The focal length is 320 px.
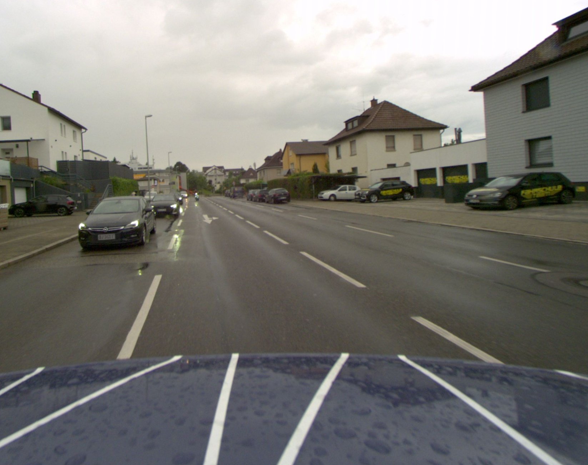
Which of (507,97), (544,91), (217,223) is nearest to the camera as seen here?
(217,223)

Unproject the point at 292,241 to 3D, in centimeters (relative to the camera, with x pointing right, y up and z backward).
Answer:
(-17, -24, -1032)

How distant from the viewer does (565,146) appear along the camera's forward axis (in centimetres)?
1692

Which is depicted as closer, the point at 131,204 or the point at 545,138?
the point at 131,204

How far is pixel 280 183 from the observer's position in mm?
40962

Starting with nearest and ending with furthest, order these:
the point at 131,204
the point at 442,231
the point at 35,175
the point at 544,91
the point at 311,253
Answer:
1. the point at 311,253
2. the point at 131,204
3. the point at 442,231
4. the point at 544,91
5. the point at 35,175

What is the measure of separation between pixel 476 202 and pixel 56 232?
17.8 metres

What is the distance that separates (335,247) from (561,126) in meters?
14.3

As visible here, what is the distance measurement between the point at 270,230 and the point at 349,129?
93.3 ft

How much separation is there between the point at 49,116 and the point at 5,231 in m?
19.4

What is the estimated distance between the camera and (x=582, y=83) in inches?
624

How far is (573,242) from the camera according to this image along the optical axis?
9401mm

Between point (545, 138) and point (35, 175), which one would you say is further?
point (35, 175)

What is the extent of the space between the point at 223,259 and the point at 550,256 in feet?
23.1

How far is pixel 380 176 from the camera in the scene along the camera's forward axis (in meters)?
31.8

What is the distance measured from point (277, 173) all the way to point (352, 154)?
132 ft

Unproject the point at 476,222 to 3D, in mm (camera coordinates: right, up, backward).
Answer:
(6343, 454, -13144)

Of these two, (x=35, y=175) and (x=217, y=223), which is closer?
(x=217, y=223)

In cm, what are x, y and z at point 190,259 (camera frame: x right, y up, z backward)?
(-256, -66, -766)

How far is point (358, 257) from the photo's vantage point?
321 inches

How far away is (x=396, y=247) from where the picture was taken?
30.3 feet

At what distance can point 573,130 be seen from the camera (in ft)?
54.1

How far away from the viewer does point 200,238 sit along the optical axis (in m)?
11.0
